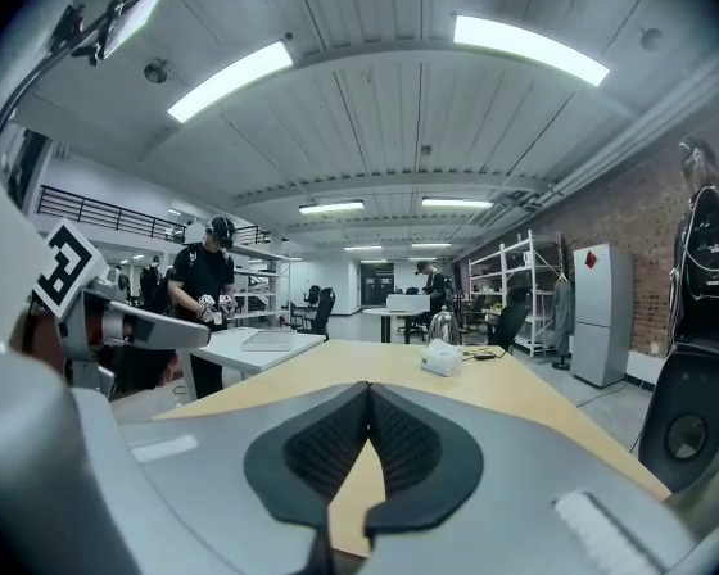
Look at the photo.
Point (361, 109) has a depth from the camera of 155.2 centimeters.
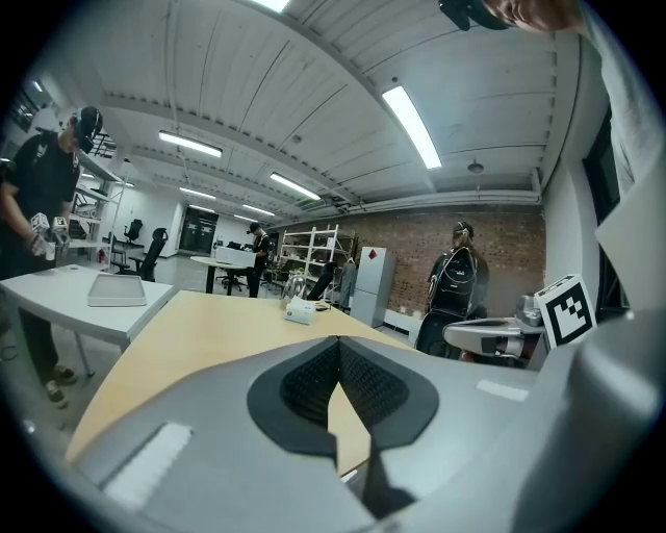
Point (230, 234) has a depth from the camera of 470.9 centimeters.
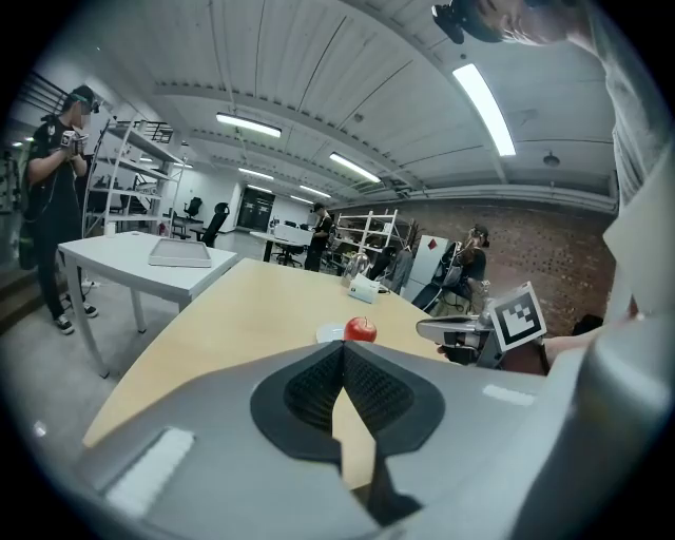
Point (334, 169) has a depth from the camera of 391.0 centimeters.
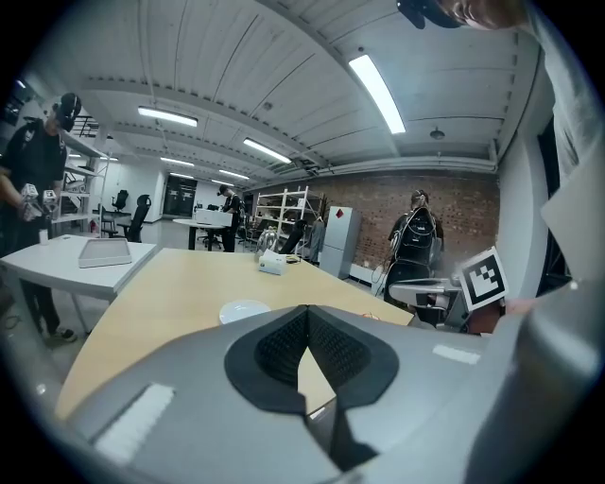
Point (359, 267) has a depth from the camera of 294.0 centimeters.
